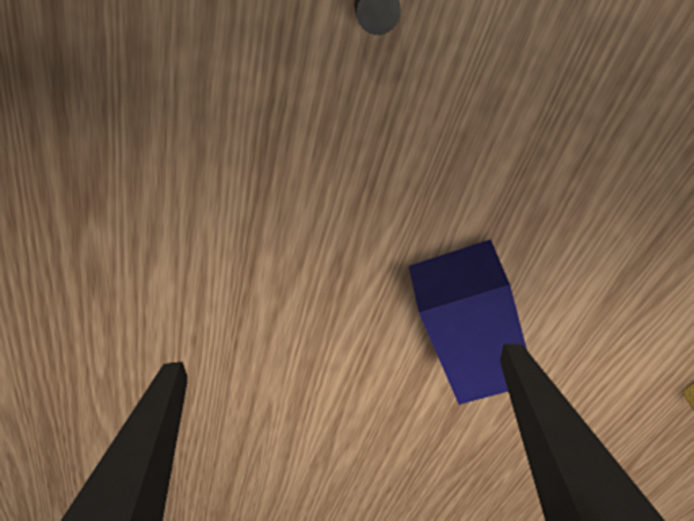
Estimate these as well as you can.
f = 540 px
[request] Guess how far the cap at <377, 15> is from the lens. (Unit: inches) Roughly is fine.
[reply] Depth: 8 in.
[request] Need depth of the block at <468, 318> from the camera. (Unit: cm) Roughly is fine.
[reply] I'd estimate 27 cm.
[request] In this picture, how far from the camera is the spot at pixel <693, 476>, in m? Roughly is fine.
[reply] It's roughly 0.46 m from the lens.
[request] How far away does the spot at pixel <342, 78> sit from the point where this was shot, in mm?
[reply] The spot at pixel <342, 78> sits about 224 mm away.
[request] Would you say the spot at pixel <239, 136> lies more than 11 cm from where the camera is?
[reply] Yes
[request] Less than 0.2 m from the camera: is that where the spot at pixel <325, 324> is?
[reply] No
